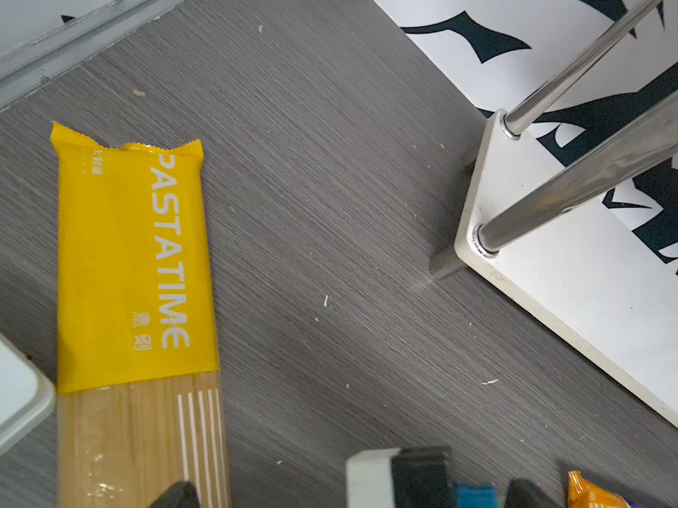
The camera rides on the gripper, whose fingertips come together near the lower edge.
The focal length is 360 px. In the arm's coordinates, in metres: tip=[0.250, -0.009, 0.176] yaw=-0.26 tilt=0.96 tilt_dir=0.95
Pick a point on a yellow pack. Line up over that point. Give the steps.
Yellow pack: at (133, 299)
Going straight down, the gripper lands at: (234, 481)
Error right in the picture ≈ -0.070 m
Error up in the picture ≈ 0.093 m
Picture right, in the arm's axes = (cos(yaw), sin(yaw)) = (cos(-0.26), sin(-0.26)) = (0.966, -0.257)
Picture up, in the arm's axes = (-sin(yaw), cos(yaw)) = (0.257, 0.966)
Move = error right × picture right + error up × picture up = -0.070 × (0.966, -0.257) + 0.093 × (0.257, 0.966) = (-0.044, 0.108) m
Target = tip + move = (0.250, -0.009) + (-0.044, 0.108) = (0.206, 0.099) m
Distance to move = √((-0.044)² + 0.108²) = 0.117 m
Already lined up (within 0.02 m)? 0.117 ≥ 0.02, so no
